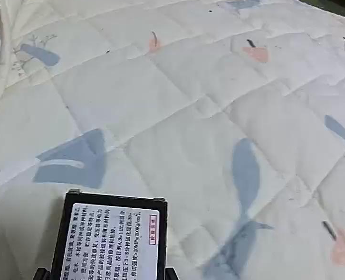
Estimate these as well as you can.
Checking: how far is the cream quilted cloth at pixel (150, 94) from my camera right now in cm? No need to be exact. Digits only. 19
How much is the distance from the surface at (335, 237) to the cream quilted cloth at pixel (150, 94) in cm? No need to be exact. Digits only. 15
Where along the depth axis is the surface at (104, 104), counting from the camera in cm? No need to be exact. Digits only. 18
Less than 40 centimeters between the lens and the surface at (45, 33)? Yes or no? yes
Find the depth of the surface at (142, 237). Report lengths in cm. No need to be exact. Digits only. 11
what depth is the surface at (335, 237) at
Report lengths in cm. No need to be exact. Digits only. 15
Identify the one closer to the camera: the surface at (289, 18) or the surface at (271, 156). surface at (271, 156)
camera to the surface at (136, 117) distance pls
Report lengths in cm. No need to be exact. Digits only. 18
